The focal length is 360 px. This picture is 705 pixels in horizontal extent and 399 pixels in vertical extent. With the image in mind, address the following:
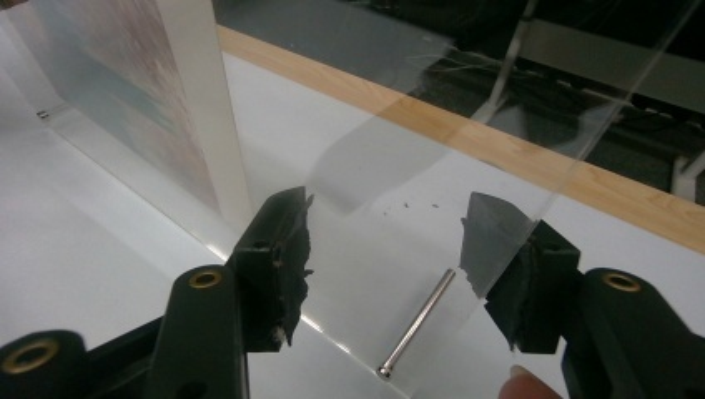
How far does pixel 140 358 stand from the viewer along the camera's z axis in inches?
2.50

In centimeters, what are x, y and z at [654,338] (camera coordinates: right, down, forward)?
(4.5, 2.1, 5.4)

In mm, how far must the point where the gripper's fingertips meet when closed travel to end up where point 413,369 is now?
104

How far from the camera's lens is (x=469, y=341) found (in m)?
0.192

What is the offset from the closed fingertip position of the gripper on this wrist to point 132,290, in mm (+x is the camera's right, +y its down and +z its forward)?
(-129, 43, 84)

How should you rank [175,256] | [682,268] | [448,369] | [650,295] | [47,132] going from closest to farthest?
[650,295] → [448,369] → [175,256] → [682,268] → [47,132]

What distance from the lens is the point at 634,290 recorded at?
0.064 m

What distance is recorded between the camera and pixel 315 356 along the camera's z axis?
180mm

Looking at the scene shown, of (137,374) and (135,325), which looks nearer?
(137,374)

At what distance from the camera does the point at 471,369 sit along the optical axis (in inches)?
7.15

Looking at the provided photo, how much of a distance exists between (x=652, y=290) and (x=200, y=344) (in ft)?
0.252

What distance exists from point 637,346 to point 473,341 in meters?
0.152

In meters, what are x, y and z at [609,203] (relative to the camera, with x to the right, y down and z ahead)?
(0.221, 0.004, 0.308)

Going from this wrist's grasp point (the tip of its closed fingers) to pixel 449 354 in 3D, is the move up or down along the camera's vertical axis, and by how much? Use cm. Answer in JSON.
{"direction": "down", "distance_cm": 7.4}

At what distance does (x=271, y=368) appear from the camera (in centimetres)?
17.4

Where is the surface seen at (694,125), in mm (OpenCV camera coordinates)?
(1587, -341, 1667)

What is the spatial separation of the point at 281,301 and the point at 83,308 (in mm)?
172

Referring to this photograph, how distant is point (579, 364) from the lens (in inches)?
2.60

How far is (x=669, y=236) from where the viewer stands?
28.3cm

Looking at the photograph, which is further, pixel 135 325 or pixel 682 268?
pixel 682 268

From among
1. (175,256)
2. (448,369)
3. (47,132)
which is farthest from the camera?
(47,132)

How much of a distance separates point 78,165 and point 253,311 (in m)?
0.263

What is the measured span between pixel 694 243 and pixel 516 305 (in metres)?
0.309

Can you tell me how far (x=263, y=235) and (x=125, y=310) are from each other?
157 mm

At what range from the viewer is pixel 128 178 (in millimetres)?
249

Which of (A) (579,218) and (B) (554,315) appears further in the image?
(A) (579,218)

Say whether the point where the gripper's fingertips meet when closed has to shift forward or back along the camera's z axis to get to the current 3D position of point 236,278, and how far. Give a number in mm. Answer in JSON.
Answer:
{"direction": "back", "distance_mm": 41}
